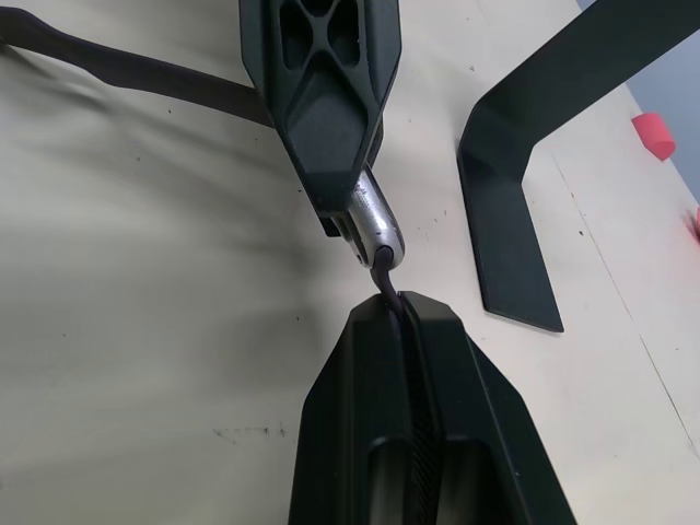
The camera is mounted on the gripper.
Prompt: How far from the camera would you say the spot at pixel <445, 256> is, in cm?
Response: It's roughly 18.2 cm from the lens.

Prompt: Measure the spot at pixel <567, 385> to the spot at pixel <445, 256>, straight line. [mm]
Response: approx 82 mm

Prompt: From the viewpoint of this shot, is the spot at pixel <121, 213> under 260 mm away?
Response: Yes

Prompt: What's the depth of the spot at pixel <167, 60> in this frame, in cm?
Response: Maybe 13.6 cm.

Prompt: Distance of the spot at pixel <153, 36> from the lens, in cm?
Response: Approximately 13.7 cm.

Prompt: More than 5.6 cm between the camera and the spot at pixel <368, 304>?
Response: Yes

